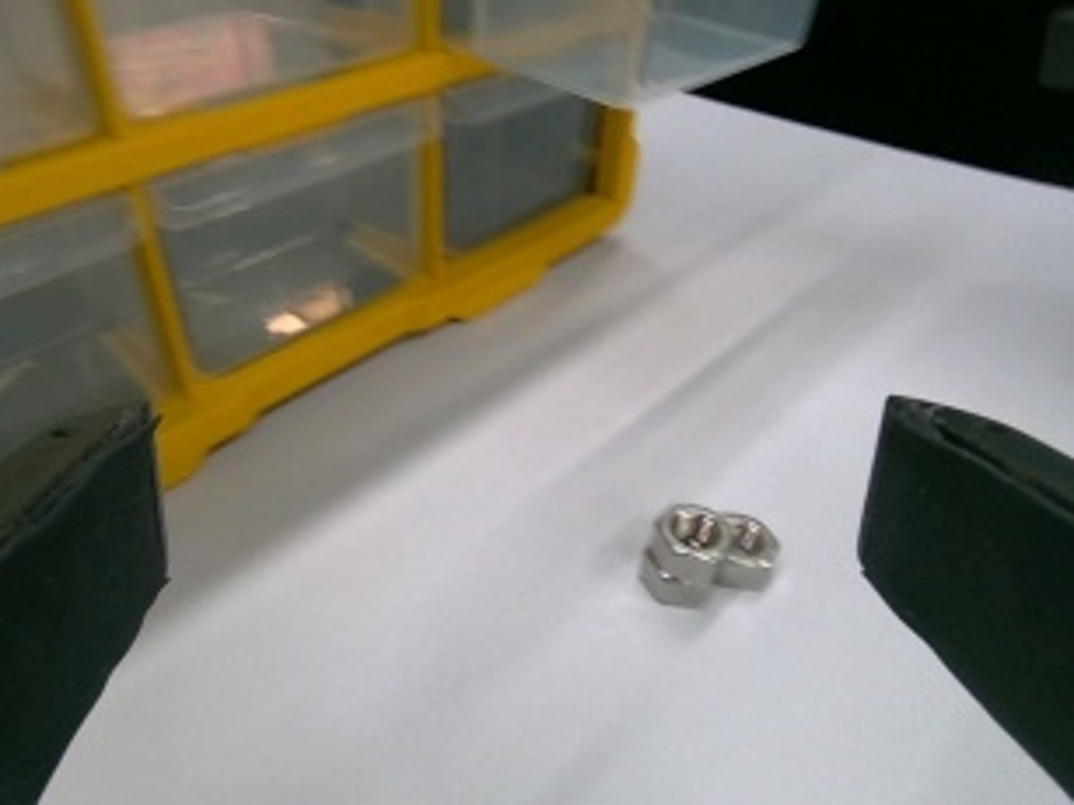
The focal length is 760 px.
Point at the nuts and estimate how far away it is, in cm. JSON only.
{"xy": [708, 547], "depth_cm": 22.9}
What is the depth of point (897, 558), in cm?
8.8
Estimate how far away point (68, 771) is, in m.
0.194
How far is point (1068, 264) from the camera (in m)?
0.382
